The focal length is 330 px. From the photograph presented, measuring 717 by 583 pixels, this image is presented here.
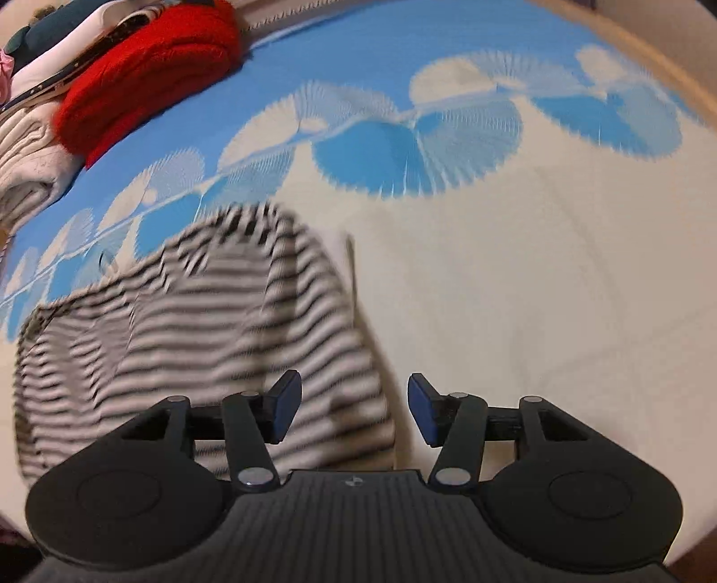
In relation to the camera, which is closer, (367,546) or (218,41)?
(367,546)

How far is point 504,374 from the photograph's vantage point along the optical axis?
8.16 inches

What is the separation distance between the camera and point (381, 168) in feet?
1.10

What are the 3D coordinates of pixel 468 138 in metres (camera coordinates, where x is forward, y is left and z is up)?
(0.326, -0.122, 0.179)

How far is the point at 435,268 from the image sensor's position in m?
0.26

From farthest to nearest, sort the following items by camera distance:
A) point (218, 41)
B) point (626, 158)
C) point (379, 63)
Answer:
point (218, 41)
point (379, 63)
point (626, 158)

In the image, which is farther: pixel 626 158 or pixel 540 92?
pixel 540 92

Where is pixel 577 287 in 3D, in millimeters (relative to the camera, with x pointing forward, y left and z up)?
(218, -170, 10)

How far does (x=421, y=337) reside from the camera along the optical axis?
237 mm

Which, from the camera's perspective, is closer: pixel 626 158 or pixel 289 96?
pixel 626 158

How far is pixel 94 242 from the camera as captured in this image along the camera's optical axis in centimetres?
47.6

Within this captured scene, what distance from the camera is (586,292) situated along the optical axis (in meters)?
0.21

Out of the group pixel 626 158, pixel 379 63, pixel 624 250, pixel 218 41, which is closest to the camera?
pixel 624 250

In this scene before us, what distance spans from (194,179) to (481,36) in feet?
1.91

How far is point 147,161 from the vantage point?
564mm

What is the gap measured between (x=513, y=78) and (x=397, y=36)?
0.30 m

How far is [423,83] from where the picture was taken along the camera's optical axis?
40.5 cm

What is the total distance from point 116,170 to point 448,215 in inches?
30.66

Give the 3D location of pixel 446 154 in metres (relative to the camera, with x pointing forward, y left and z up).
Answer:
(0.321, -0.094, 0.154)

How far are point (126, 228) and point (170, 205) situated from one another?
0.358ft

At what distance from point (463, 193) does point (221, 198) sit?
0.976 feet

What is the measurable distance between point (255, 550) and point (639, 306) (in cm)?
28.6

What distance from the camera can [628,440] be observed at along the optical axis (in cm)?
15.6
